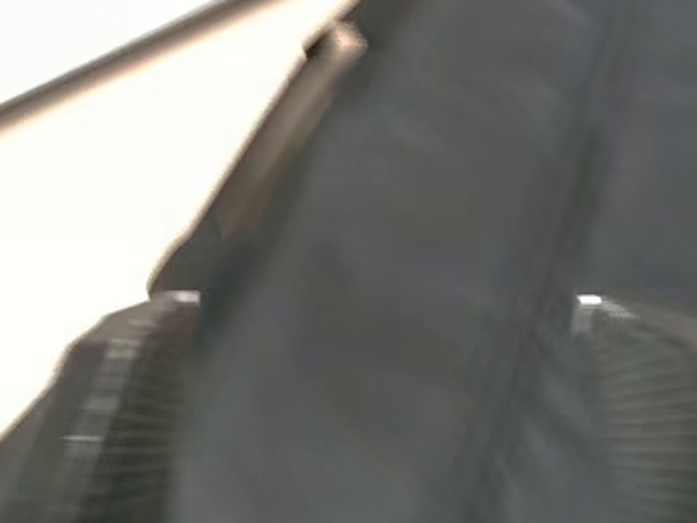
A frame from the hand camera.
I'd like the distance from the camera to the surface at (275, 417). 19.6 cm
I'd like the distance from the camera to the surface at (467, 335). 20.7 cm
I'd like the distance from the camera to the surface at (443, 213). 23.7 cm
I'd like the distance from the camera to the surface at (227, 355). 21.0 cm
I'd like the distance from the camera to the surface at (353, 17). 30.8 cm
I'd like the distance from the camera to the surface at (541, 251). 22.4 cm
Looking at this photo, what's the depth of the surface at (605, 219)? 23.0 cm
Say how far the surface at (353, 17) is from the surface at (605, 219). 13.5 cm
